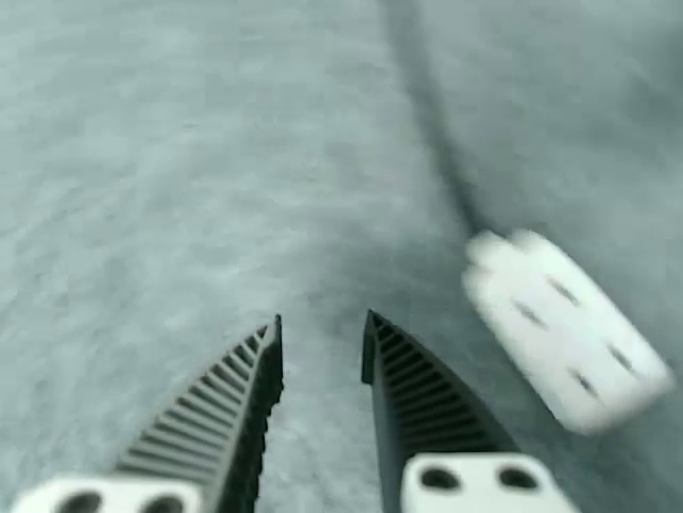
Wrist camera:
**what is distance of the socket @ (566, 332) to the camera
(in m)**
0.132 meters

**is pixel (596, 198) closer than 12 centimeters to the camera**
No

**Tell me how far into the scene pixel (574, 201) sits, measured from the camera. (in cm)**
15.9 centimeters

